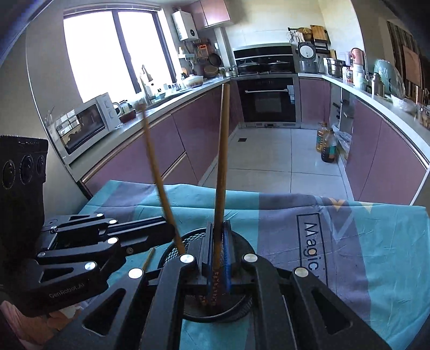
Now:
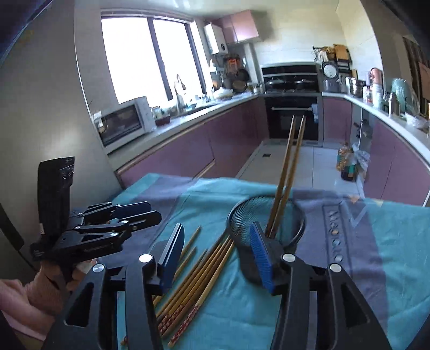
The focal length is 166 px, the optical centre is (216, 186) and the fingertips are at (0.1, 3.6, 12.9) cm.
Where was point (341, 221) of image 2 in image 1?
[321, 235]
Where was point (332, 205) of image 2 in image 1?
[309, 213]
